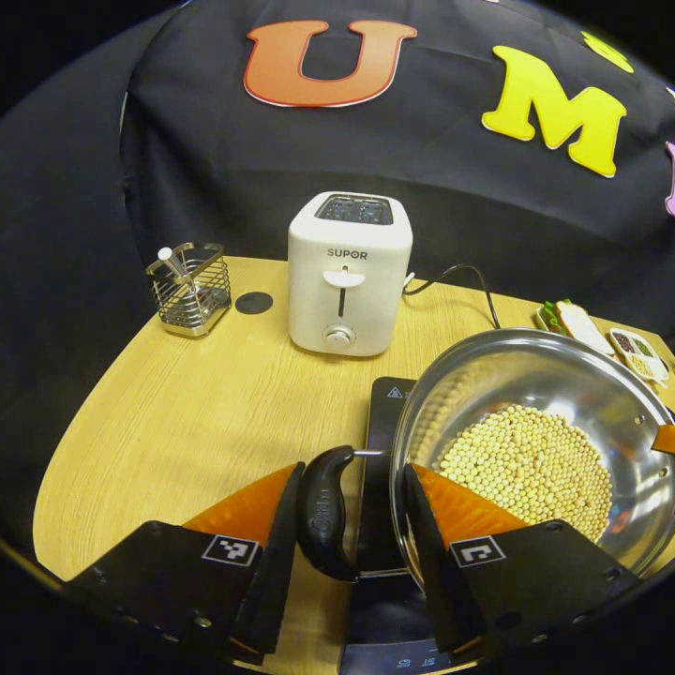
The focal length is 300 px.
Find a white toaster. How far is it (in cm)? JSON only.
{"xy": [351, 228], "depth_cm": 25.1}
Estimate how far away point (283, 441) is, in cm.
24.0
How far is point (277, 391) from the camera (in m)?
0.281
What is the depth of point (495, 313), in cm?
43.9
